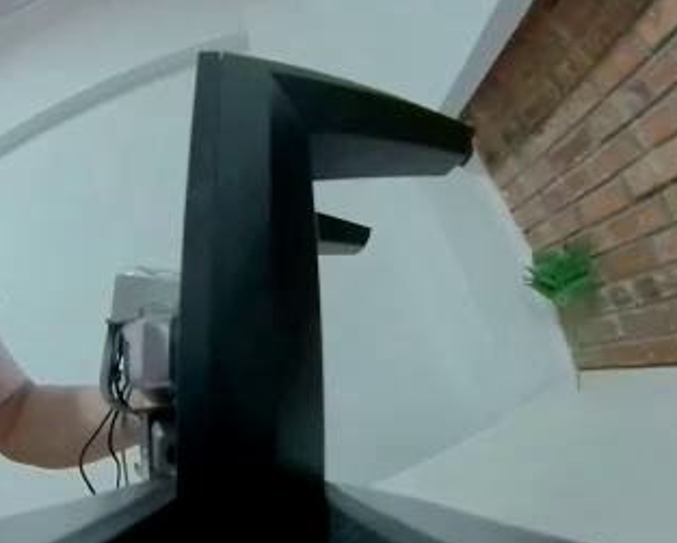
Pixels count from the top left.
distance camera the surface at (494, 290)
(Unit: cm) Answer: Maybe 78.1 centimeters.
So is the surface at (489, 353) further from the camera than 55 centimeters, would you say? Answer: Yes
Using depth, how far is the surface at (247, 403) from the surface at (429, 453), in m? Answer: About 0.805 meters apart.
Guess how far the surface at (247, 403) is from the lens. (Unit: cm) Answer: 8.2 centimeters or so.
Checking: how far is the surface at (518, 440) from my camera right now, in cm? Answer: 62.4 centimeters or so.
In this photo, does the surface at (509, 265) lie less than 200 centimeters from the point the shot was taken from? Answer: Yes
